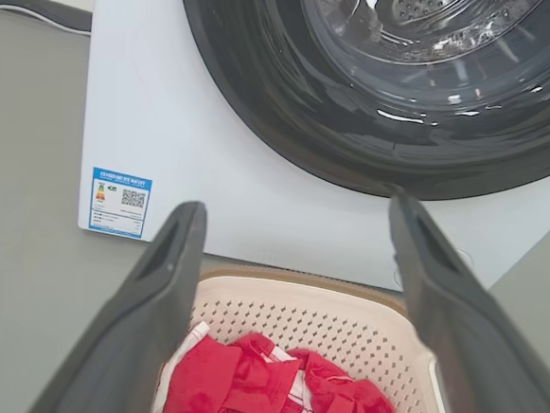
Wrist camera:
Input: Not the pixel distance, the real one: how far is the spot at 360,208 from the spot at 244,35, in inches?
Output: ~11.5 in
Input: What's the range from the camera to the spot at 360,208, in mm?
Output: ~618 mm
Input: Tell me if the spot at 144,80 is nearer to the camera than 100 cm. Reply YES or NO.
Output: YES
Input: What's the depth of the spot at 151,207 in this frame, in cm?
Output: ~62.6 cm
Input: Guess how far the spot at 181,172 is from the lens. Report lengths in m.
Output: ~0.580 m
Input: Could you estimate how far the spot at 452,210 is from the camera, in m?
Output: ~0.615 m
